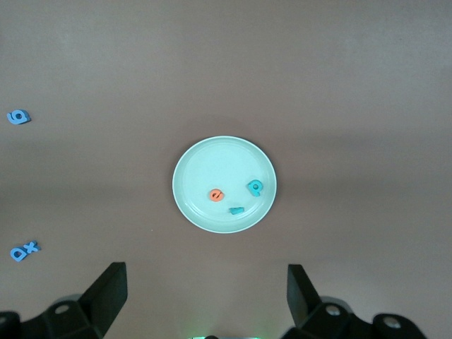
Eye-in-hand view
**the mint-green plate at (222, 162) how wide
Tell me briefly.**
19.9 cm

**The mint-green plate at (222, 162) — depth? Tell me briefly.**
Estimated at 52.9 cm.

